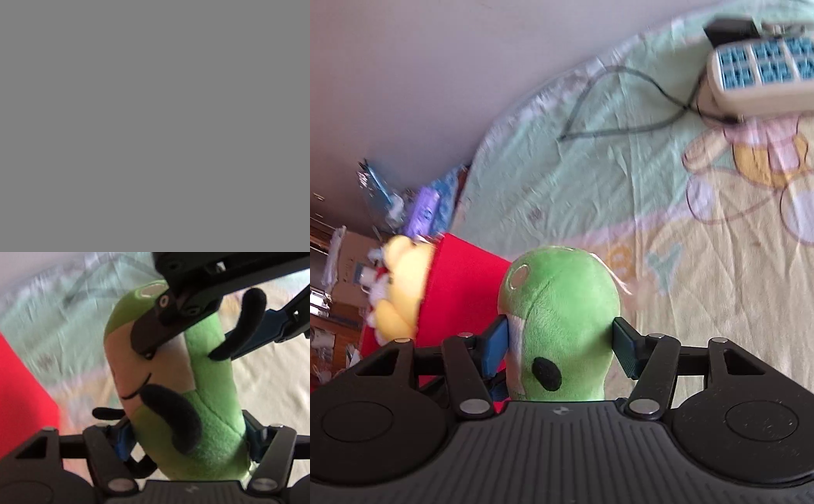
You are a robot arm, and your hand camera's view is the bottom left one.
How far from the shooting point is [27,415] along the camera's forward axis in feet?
0.648

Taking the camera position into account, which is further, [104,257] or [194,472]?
[104,257]

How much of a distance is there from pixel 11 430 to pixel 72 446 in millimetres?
107

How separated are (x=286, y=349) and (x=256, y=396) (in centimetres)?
7.9

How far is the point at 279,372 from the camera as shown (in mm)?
245

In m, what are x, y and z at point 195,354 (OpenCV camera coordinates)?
(0.018, -0.010, 0.107)

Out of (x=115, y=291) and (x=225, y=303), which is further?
(x=115, y=291)

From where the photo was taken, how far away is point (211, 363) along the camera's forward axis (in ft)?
0.358

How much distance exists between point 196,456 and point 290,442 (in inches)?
1.72

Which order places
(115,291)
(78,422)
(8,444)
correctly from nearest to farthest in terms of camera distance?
(8,444), (78,422), (115,291)

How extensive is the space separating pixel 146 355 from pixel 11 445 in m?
0.135

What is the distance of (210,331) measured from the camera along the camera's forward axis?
0.370 feet

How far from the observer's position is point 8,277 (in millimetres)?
511

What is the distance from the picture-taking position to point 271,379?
24.3 cm

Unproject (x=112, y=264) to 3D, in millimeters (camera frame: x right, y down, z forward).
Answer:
(-94, -232, 461)

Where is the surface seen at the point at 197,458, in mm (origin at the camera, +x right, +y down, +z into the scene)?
(19, 38, 109)

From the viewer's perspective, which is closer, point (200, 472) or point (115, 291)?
point (200, 472)

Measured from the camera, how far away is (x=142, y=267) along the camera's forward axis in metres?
0.431

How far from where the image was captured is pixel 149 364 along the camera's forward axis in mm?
112

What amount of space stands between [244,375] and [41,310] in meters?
0.388

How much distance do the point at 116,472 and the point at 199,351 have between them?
64 mm

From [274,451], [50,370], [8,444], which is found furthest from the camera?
[50,370]

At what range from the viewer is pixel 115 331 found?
0.396 feet
